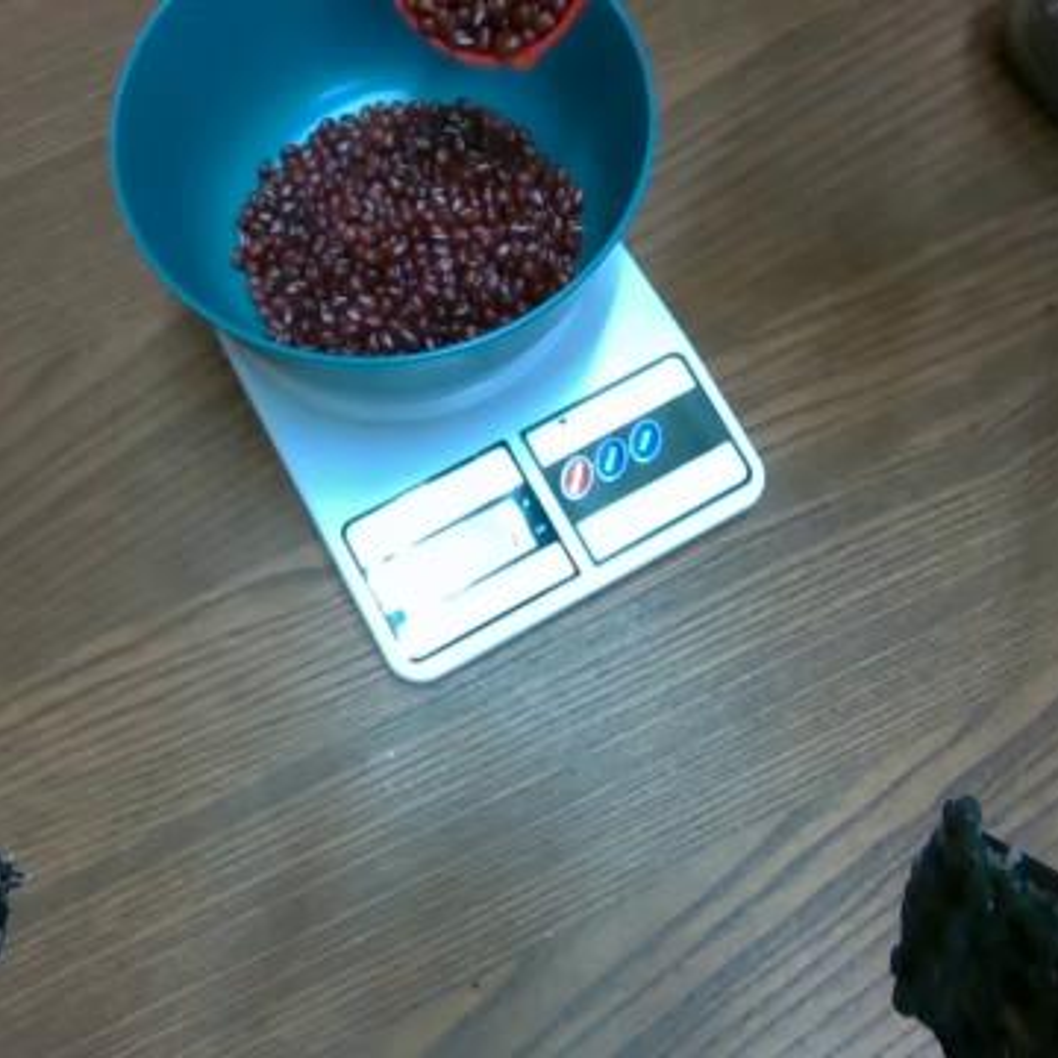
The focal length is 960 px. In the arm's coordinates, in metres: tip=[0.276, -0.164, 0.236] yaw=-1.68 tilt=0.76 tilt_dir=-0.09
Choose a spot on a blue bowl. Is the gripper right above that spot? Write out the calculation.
Blue bowl: pixel (251, 69)
Where the gripper would land: (478, 845)
Error right in the image ~ -0.081 m
Error up in the image ~ 0.262 m
Image right, in the arm's axes = (cos(yaw), sin(yaw)) = (cos(-1.68), sin(-1.68)) = (-0.109, -0.994)
Image up, in the arm's axes = (-sin(yaw), cos(yaw)) = (0.994, -0.109)
Move = error right * image right + error up * image up = -0.081 * (-0.109, -0.994) + 0.262 * (0.994, -0.109) = (0.269, 0.052) m
Goal = tip + move = (0.276, -0.164) + (0.269, 0.052) = (0.545, -0.112) m
Distance to move = sqrt(0.269**2 + 0.052**2) = 0.274 m
Lined up (within 0.02 m)? 0.274 >= 0.02, so no
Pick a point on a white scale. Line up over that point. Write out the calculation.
White scale: pixel (501, 486)
Where the gripper would land: (478, 845)
Error right in the image ~ 0.008 m
Error up in the image ~ 0.124 m
Image right, in the arm's axes = (cos(yaw), sin(yaw)) = (cos(-1.68), sin(-1.68)) = (-0.109, -0.994)
Image up, in the arm's axes = (-sin(yaw), cos(yaw)) = (0.994, -0.109)
Move = error right * image right + error up * image up = 0.008 * (-0.109, -0.994) + 0.124 * (0.994, -0.109) = (0.122, -0.021) m
Goal = tip + move = (0.276, -0.164) + (0.122, -0.021) = (0.398, -0.185) m
Distance to move = sqrt(0.122**2 + (-0.021)**2) = 0.124 m
Already lined up (within 0.02 m)? 0.124 >= 0.02, so no
